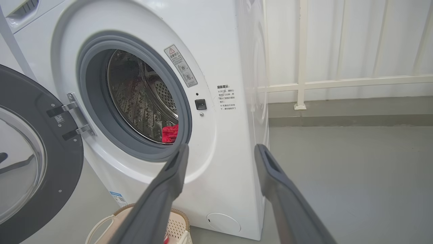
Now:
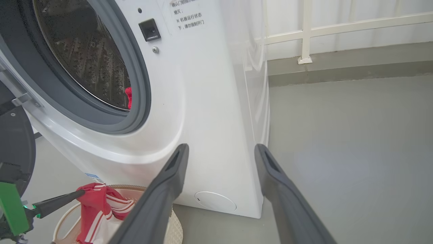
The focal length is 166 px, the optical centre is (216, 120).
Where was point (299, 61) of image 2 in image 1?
[295, 107]
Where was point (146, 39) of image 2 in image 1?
[197, 108]
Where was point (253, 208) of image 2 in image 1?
[254, 230]
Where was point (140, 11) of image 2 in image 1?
[197, 94]
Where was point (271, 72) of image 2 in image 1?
[271, 115]
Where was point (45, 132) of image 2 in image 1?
[90, 156]
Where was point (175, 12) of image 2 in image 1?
[220, 101]
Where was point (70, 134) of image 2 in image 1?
[112, 158]
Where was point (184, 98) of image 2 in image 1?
[215, 143]
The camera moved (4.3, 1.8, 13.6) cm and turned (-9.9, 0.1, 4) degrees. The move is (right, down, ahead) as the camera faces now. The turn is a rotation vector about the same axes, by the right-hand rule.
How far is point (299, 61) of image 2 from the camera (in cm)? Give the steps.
Same point in image 1: (295, 107)
Lens distortion: small
Without the rotation = (295, 107) rotated by (9.9, -0.1, -4) degrees = (295, 72)
Shift in y = 72 - 61 = 11 px
Pixels from centre = 72 - 120 = -48 px
Depth = (focal length * move down - pixels from centre * move ahead) / shift = (166 * 1.8 - (-48) * 13.6) / 11 = (298.8 - (-652.8)) / 11 = 951.6 / 11 = 86.5 cm
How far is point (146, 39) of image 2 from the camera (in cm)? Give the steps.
Same point in image 1: (197, 108)
Lens distortion: small
Without the rotation = (197, 108) rotated by (9.9, -0.1, -4) degrees = (194, 80)
Shift in x = 194 - 146 = 48 px
Pixels from centre = 194 - 216 = -22 px
Depth = (focal length * move right - pixels from centre * move ahead) / shift = (166 * 4.3 - (-22) * 13.6) / 48 = (713.8 - (-299.2)) / 48 = 1013 / 48 = 21.1 cm
